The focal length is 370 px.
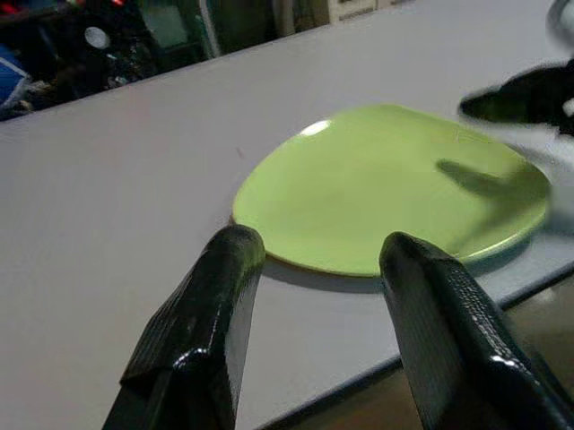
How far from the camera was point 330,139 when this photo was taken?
0.38 metres

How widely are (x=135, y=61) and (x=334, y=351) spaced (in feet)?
2.93

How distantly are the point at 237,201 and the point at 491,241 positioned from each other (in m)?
0.20

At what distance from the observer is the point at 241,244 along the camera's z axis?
0.08 m

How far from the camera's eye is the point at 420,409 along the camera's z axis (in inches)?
2.87

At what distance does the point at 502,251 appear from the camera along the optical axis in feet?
0.78

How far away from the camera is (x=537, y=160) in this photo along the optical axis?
0.30 meters

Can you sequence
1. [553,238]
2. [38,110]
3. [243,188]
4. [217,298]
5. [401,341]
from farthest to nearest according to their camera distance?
[38,110] → [243,188] → [553,238] → [401,341] → [217,298]

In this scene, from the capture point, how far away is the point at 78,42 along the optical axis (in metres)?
0.92

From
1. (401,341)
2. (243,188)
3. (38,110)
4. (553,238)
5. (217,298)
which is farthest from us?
(38,110)

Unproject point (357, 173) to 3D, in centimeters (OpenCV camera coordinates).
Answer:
(6.1, -3.9, 33.5)

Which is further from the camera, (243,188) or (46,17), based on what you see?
(46,17)

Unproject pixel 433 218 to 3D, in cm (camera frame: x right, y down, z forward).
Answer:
(10.6, 0.2, 27.1)

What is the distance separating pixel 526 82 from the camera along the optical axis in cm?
25.5

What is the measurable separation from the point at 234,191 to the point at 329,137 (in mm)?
116

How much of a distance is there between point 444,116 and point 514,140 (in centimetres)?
7.7

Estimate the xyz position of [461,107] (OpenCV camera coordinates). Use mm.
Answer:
(142, -91, 303)

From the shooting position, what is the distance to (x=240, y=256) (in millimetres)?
77

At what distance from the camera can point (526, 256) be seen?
23.2 cm

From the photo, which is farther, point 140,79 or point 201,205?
point 140,79

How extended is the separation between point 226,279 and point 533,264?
9.00 inches

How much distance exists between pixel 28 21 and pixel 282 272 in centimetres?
105.9
